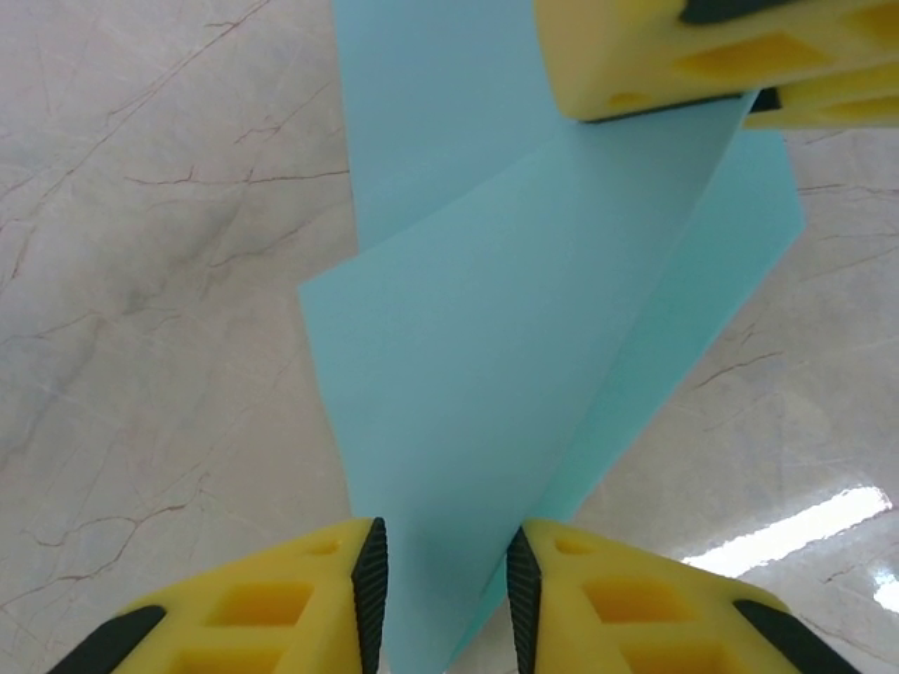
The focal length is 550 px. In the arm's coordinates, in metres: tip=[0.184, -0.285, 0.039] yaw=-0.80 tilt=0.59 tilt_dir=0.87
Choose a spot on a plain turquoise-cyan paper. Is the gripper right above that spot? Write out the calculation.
Plain turquoise-cyan paper: at (419, 337)
Going straight down, the gripper lands at: (450, 531)
Offset right in the picture ≈ -0.006 m
Offset up in the picture ≈ 0.038 m
Picture right, in the arm's axes = (cos(yaw), sin(yaw)) = (cos(-0.80), sin(-0.80)) = (0.697, -0.717)
Picture up, in the arm's axes = (-sin(yaw), cos(yaw)) = (0.717, 0.697)
Move = offset right · picture right + offset up · picture up = -0.006 · (0.697, -0.717) + 0.038 · (0.717, 0.697) = (0.023, 0.031) m
Goal = tip + move = (0.184, -0.285) + (0.023, 0.031) = (0.207, -0.254) m
Length of the move = √(0.023² + 0.031²) = 0.039 m
Lined up (within 0.02 m)? 0.039 ≥ 0.02, so no
